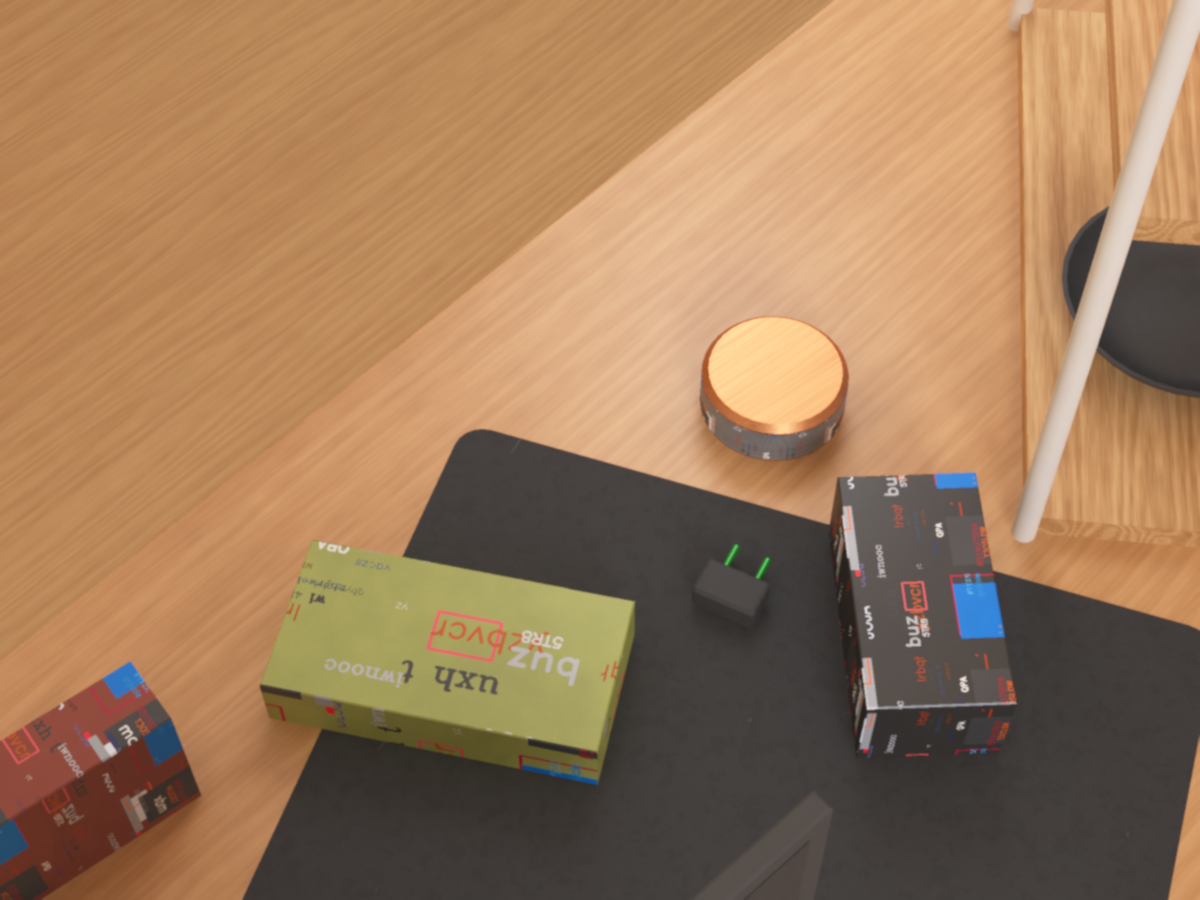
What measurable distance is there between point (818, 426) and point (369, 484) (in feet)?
0.849

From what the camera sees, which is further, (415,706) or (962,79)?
(962,79)

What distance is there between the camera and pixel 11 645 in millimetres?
2169

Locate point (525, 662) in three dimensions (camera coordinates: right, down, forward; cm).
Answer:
(-3.9, 11.0, 104.3)

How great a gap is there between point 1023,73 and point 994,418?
271 mm

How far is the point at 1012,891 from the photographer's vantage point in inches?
39.75

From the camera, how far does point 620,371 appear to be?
1198 millimetres

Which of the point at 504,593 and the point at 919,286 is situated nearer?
the point at 504,593

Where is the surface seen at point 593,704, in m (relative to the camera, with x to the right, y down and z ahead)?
(-0.003, 0.130, 1.028)

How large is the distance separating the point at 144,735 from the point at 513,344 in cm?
35.8

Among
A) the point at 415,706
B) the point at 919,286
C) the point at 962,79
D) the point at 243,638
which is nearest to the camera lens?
the point at 415,706

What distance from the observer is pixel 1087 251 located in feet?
3.932

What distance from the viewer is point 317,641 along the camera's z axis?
1050mm

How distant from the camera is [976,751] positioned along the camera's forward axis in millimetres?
1050

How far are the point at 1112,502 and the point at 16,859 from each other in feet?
2.011

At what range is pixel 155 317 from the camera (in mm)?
2426

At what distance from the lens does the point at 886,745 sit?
1040 millimetres
